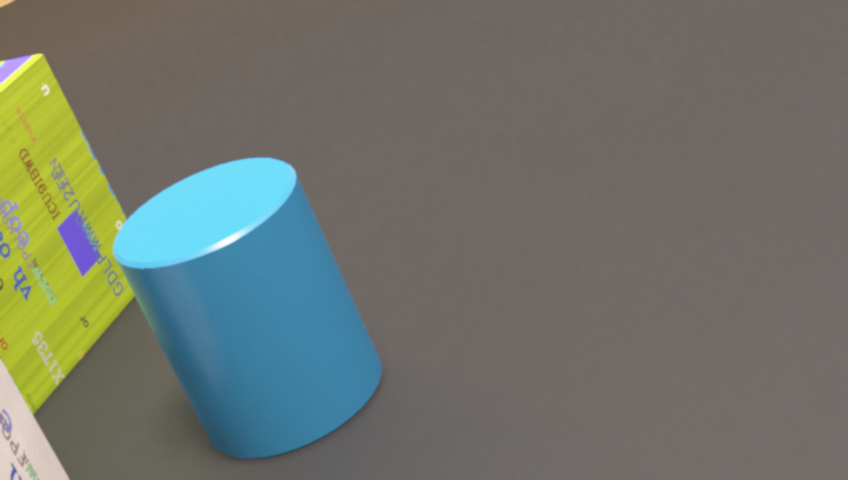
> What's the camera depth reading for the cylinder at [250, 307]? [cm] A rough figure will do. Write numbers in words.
forty-nine centimetres
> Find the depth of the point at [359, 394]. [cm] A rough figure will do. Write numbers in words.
fifty-two centimetres
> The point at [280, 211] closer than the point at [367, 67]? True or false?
true
